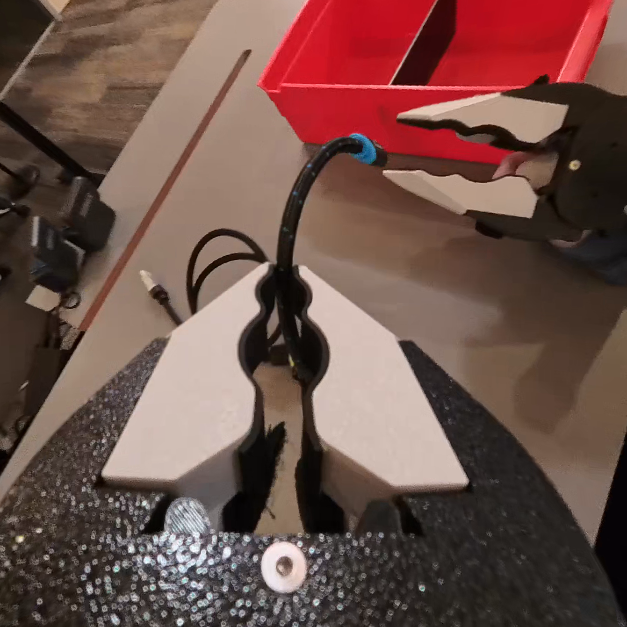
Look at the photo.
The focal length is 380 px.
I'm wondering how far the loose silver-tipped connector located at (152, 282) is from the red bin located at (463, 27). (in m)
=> approximately 0.493 m
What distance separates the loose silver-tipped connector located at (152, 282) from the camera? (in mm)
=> approximately 475 mm
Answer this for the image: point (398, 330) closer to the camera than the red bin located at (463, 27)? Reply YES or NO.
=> YES
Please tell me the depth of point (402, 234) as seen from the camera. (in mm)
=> approximately 405 mm
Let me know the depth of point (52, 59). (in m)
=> approximately 2.785 m
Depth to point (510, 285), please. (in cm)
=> approximately 35.2 cm
